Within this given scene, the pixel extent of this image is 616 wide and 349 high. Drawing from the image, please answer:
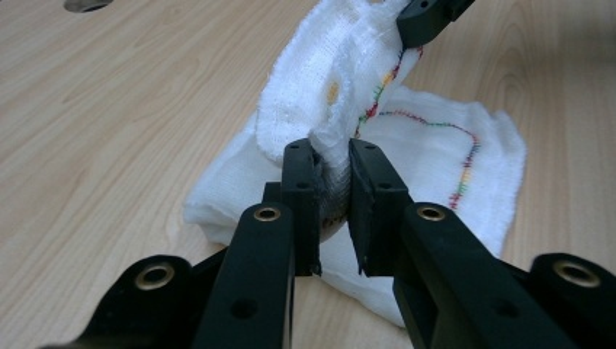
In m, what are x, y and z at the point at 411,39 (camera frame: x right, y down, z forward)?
(0.046, -0.059, 0.138)

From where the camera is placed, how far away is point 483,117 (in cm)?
21.3

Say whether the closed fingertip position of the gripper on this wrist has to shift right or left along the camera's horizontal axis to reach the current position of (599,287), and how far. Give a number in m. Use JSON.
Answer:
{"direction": "right", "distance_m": 0.041}

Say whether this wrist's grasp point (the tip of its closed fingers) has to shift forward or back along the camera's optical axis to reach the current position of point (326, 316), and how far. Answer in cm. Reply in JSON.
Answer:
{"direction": "forward", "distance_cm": 3.3}

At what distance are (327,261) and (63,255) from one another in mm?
137

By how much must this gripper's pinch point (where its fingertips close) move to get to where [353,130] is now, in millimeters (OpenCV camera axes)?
(6, -18, 0)

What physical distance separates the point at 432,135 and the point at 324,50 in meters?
0.116

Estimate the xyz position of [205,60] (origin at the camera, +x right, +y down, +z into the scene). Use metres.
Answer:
(-0.084, -0.094, 0.257)

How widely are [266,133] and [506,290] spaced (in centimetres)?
7.5

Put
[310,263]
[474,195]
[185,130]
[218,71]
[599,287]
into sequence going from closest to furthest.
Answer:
[599,287]
[310,263]
[474,195]
[185,130]
[218,71]

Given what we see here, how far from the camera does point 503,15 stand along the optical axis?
0.964 feet

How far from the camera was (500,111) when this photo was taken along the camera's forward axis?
0.711ft

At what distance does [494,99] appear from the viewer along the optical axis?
0.227 metres

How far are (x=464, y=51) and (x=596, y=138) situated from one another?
11.4 centimetres

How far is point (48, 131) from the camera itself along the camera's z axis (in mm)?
214

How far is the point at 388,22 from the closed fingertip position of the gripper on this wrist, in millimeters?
70

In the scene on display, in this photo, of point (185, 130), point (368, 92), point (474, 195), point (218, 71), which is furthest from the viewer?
point (218, 71)

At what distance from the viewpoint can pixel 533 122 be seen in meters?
0.213

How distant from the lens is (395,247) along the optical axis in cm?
8.0

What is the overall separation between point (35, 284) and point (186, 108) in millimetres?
133

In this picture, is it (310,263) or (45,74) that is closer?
(310,263)

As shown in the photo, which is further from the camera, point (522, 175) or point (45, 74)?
point (45, 74)

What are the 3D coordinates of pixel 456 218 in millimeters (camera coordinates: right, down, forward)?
(34, 10, 73)

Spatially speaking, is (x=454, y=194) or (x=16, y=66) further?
(x=16, y=66)

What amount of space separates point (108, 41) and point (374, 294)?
0.979ft

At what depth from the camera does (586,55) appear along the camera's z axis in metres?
0.256

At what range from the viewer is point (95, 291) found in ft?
0.499
